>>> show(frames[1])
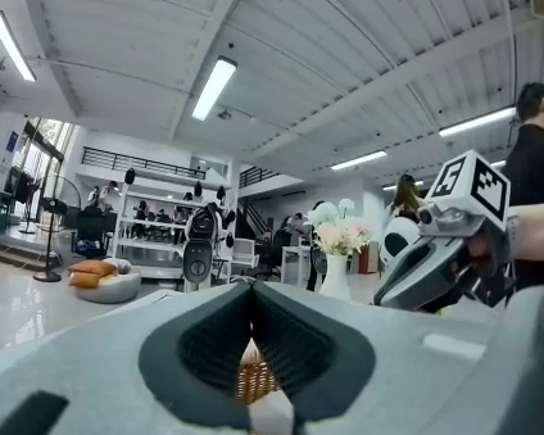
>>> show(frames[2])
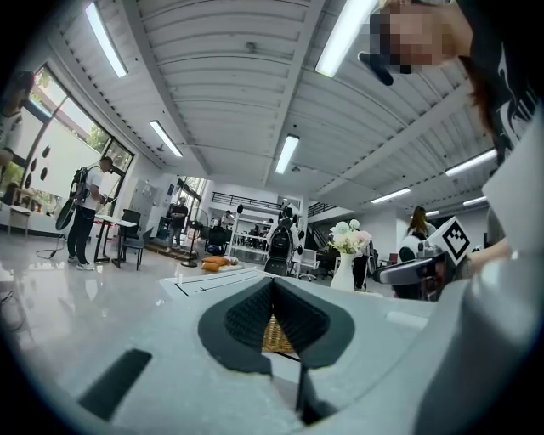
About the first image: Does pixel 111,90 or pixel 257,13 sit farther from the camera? Pixel 111,90
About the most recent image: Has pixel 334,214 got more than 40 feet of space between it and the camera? No
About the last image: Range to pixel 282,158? 7.8 feet
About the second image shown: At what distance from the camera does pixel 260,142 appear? 8.2 feet
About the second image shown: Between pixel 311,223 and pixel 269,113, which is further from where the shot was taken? Pixel 311,223
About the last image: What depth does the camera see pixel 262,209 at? 12.3 feet
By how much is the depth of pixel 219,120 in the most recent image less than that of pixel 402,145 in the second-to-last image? 5.2 feet
